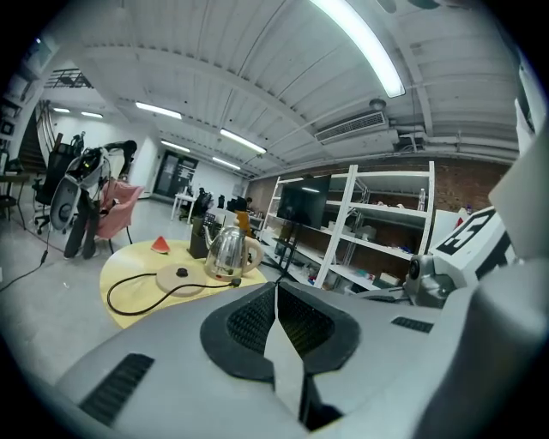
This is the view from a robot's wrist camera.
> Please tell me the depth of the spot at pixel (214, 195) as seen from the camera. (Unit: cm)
The range from the camera to the spot at pixel (214, 195) is 523.4 centimeters.
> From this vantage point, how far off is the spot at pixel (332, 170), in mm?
The camera sees the spot at pixel (332, 170) at a depth of 2718 millimeters.
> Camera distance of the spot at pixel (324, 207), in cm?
The camera sees the spot at pixel (324, 207) at a depth of 153.2 centimeters.
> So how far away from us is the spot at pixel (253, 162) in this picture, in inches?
The distance between the lens and the spot at pixel (253, 162) is 200.3 inches.
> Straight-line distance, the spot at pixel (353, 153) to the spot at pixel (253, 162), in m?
Between the spot at pixel (353, 153) and the spot at pixel (253, 162), the distance is 4.001 meters.
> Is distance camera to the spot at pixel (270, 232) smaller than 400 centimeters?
Yes.
